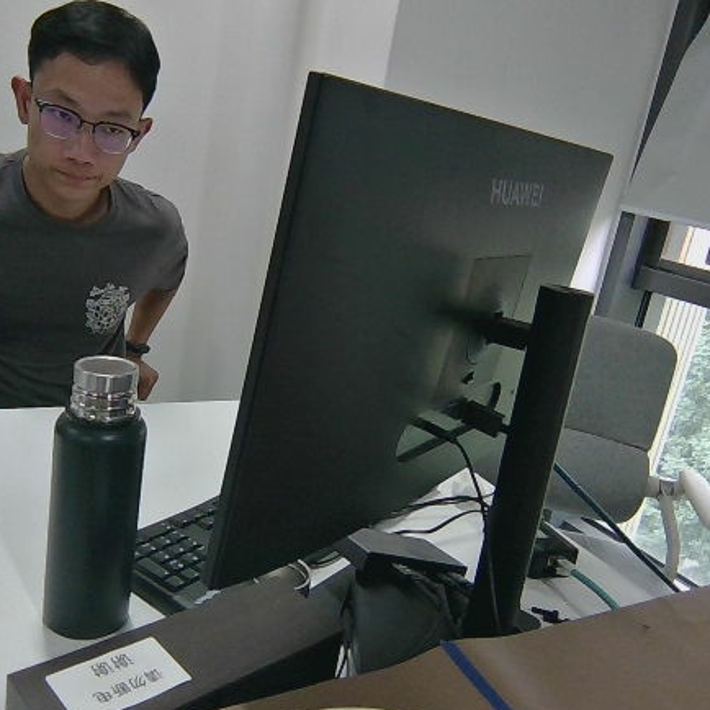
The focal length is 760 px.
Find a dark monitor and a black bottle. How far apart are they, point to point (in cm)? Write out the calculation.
Dark monitor: pixel (429, 216), depth ~ 49.6 cm
Black bottle: pixel (102, 431), depth ~ 56.4 cm
Gap across the image ~ 27.4 cm
Depth gap = 56.4 - 49.6 = 6.8 cm
Straight-line distance = sqrt(gap across the image**2 + depth gap**2) = sqrt(27.4**2 + 6.8**2) = 28.2 cm
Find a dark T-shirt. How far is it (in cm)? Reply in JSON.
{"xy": [25, 292], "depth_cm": 114.4}
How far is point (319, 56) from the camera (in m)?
1.97
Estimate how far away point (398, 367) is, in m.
0.54
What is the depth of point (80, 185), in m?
1.03
